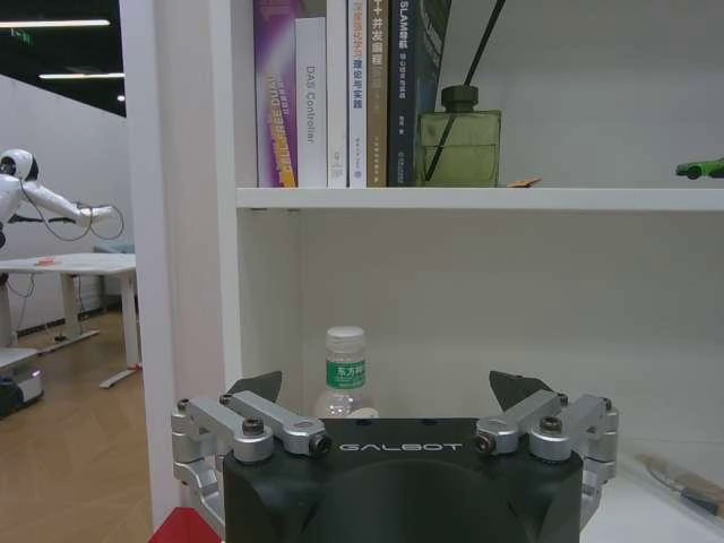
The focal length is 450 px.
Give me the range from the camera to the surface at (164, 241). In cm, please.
Roughly 68.1 centimetres.
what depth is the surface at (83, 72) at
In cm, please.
Roughly 492.1 centimetres.
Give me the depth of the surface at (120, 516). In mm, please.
Roughly 1577 millimetres.
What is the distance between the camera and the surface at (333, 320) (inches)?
Roughly 26.3 inches.
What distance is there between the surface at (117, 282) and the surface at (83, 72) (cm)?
Roughly 238.7 centimetres.
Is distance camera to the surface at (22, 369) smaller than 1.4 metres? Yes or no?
No.
